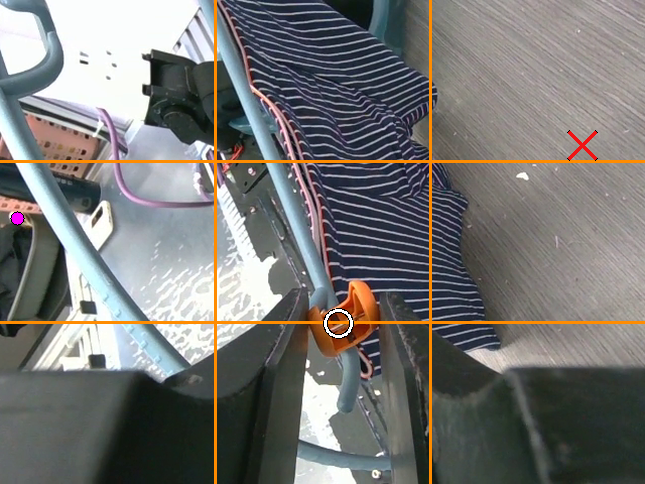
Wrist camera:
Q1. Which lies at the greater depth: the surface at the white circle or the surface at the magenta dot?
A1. surface at the magenta dot

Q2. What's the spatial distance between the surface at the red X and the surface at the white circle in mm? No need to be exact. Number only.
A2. 303

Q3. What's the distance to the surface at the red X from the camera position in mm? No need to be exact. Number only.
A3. 341

